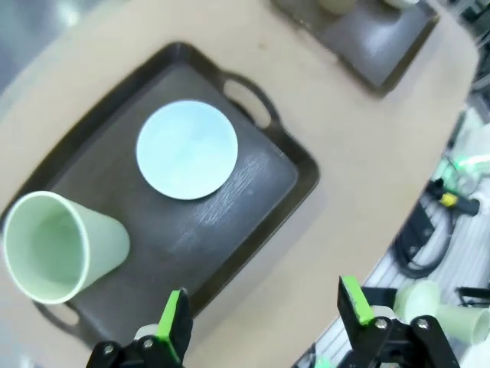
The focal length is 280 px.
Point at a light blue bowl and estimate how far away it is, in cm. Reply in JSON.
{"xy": [187, 143], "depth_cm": 30.5}
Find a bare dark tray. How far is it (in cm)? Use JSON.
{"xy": [191, 244], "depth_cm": 34.3}
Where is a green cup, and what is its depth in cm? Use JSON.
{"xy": [62, 244], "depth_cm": 25.5}
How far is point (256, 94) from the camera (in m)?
0.353
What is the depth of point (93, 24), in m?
0.363
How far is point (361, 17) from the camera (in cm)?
43.2
